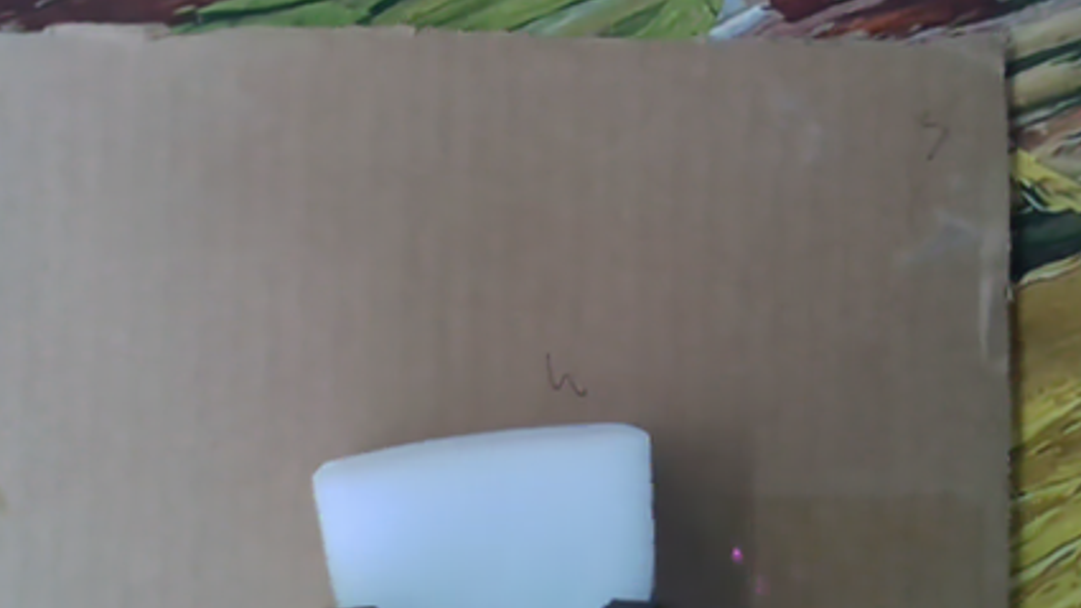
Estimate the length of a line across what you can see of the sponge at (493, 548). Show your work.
Actual span: about 5.7 cm
Endpoints: (329, 561), (651, 536)
Span in the image = sqrt((651 - 329)^2 + (561 - 536)^2) = 323 px
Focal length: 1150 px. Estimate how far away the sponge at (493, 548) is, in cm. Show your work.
Depth = focal length * actual span / span in the image = 1150 * 5.7 / 323 = 20.3 cm
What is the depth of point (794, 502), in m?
0.270
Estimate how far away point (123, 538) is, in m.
0.268
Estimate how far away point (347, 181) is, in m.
0.270
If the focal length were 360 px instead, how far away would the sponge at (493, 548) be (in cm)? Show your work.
Depth = focal length * actual span / span in the image = 360 * 5.7 / 323 = 6.4 cm
